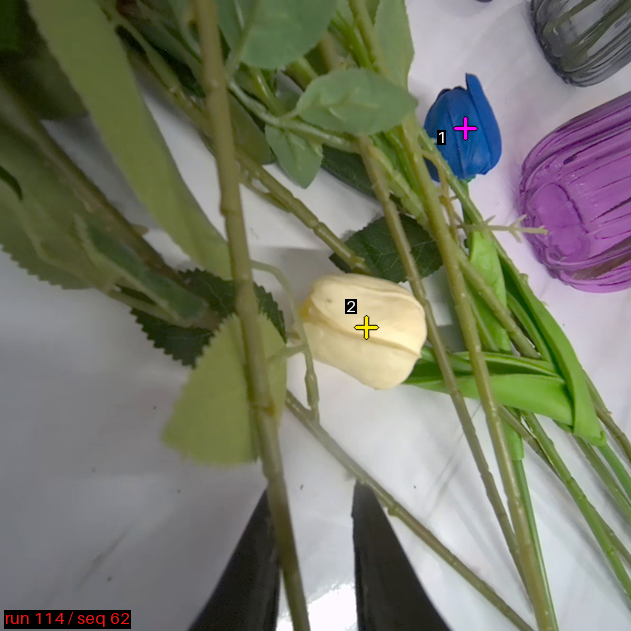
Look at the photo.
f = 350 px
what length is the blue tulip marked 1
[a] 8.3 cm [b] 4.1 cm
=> b
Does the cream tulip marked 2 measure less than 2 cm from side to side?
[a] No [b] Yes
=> a
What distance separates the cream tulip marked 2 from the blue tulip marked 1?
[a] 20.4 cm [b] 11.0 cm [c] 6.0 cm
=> b
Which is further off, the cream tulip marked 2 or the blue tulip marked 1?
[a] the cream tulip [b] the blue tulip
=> b
